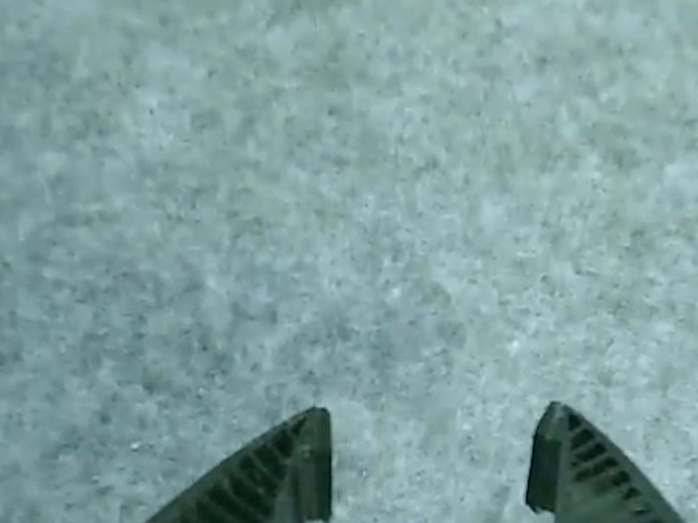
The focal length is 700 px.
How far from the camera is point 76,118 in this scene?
155 millimetres

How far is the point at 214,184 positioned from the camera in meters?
0.15

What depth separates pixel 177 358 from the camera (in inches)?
5.83

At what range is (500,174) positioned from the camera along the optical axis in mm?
163

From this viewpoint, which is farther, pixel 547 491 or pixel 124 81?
pixel 124 81

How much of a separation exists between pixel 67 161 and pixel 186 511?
0.291 ft

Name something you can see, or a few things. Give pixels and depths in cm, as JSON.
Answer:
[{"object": "grey carpet", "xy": [339, 150], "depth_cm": 16.0}]

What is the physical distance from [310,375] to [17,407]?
0.06 meters

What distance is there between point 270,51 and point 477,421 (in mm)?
96

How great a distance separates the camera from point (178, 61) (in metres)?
0.16

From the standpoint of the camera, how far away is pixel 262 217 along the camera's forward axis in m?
0.15

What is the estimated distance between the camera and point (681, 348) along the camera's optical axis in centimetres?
16.0

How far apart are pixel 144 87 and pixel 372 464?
9.6cm

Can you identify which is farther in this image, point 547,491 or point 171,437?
point 171,437

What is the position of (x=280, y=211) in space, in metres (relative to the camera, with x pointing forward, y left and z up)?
(0.156, 0.015, 0.011)

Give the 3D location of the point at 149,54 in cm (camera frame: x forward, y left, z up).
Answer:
(15.9, 4.4, 4.5)

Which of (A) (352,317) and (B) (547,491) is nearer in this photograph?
(B) (547,491)

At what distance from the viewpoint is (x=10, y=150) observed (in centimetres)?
15.2
